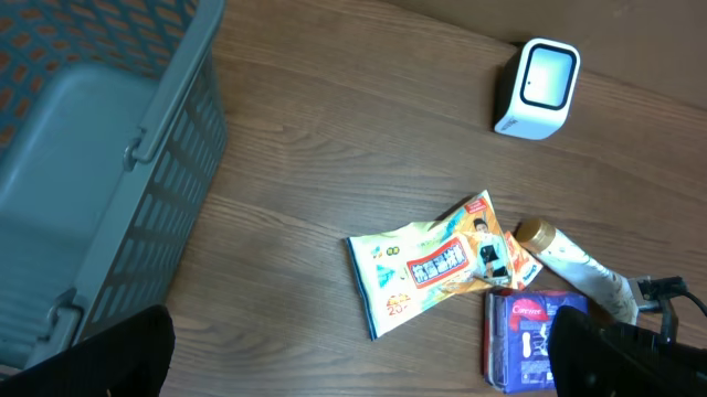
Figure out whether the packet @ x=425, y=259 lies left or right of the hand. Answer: Right!
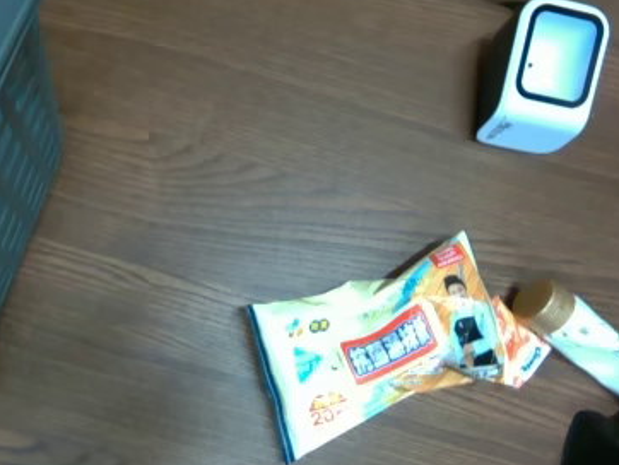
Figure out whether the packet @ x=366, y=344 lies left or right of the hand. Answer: Right!
